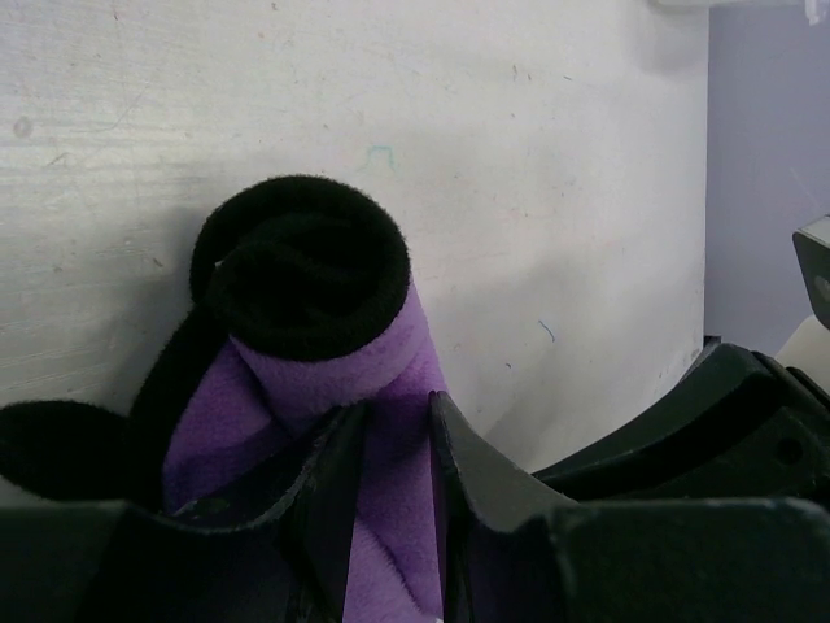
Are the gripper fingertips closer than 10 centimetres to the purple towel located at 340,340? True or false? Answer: True
